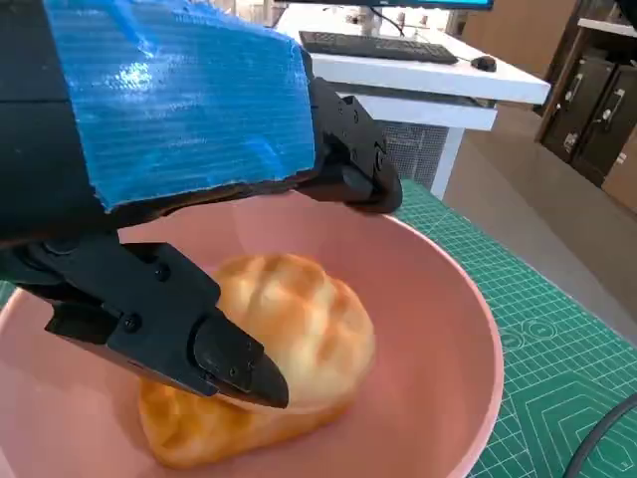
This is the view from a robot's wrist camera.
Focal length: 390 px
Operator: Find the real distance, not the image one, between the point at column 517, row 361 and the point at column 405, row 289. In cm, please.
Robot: approx 11.5 centimeters
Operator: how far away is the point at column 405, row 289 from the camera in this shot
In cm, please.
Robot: Maybe 22.6 centimeters.
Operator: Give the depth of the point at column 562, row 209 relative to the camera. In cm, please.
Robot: 230.7 centimeters or so.
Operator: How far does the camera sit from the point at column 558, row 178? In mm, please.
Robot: The depth is 2678 millimeters.
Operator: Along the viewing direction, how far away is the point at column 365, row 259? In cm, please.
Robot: 24.7 centimeters, roughly.
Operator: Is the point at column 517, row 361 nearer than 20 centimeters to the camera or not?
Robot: No
